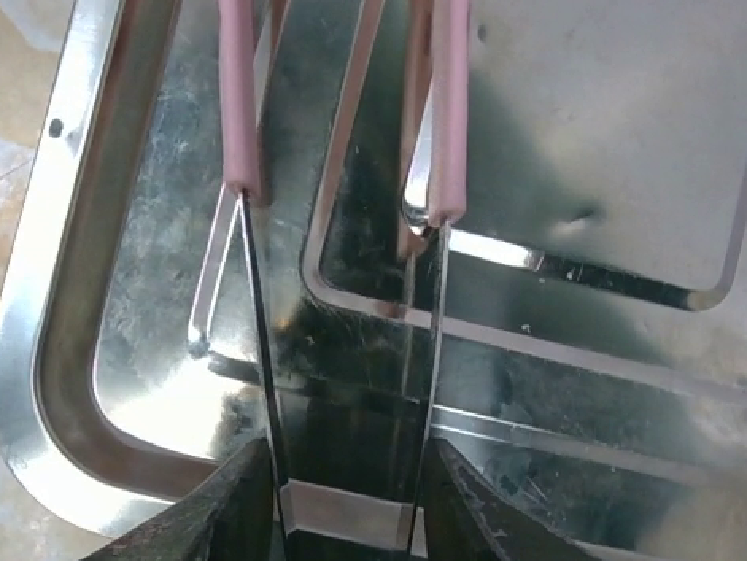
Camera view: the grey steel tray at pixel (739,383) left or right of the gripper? right
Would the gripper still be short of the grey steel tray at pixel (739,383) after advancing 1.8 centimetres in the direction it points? Yes
